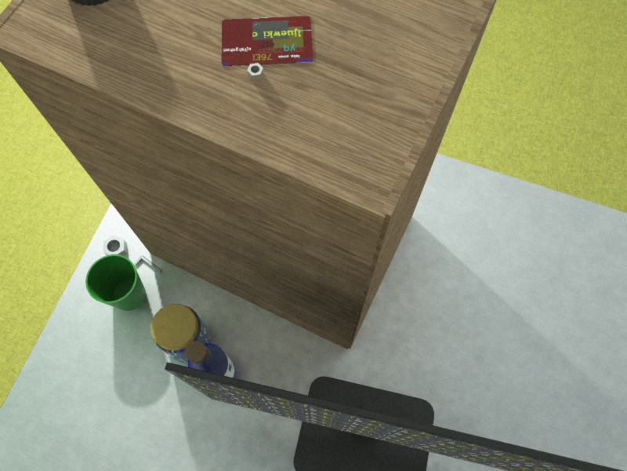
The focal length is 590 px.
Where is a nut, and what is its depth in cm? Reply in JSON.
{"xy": [114, 241], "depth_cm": 112.9}
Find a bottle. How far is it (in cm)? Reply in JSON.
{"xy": [209, 359], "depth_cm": 86.4}
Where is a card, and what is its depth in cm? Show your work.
Pixel: (266, 41)
Edge pixels: (222, 42), (311, 39)
Size in pixels = √((311 - 222)² + (42 - 39)²) = 89 px
Actual size ≈ 8.5 cm
Distance = focal length · actual size / size in pixels = 590 · 8.5 / 89 = 56.3 cm
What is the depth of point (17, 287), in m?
1.758
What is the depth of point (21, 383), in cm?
104.4
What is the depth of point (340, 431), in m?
1.004
